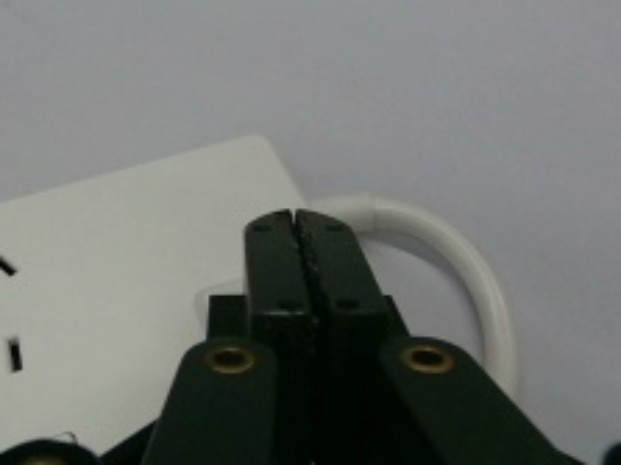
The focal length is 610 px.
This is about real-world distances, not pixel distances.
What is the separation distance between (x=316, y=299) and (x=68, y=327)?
0.062 m

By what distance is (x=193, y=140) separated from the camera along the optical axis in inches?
7.41

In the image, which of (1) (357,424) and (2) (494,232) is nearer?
(1) (357,424)

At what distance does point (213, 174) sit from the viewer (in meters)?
0.147

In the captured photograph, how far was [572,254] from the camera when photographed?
0.551 ft

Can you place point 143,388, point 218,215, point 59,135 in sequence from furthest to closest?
1. point 59,135
2. point 218,215
3. point 143,388

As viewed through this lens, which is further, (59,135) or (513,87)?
(513,87)

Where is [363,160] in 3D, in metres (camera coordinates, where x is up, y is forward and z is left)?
(0.022, 0.187, -0.015)

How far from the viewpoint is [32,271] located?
12.6 centimetres

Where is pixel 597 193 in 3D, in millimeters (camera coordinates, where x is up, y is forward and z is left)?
(11, 182, -81)

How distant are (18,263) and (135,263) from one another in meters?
0.026

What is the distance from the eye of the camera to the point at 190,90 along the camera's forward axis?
204 mm

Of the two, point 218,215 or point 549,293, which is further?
point 549,293

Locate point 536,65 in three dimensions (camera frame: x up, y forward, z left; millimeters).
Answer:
(59, 221, -78)

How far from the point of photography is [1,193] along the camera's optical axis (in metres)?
0.170

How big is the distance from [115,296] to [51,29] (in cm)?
15.0

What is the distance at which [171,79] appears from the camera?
0.207 m

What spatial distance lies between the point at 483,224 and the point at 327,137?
54 millimetres

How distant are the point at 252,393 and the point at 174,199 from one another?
84mm

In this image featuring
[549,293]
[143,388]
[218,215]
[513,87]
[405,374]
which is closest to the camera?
[405,374]

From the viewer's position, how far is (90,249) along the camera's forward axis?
131mm

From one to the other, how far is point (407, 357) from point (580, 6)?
221 millimetres

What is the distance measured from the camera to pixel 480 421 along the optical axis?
0.063m
